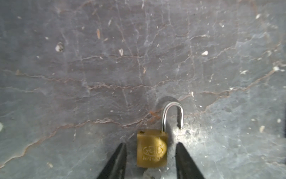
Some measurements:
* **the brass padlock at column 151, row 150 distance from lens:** 10 centimetres
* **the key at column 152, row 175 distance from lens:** 11 centimetres
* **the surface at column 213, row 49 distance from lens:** 10 centimetres
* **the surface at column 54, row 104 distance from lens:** 10 centimetres
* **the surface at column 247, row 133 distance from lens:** 11 centimetres
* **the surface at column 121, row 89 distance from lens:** 10 centimetres
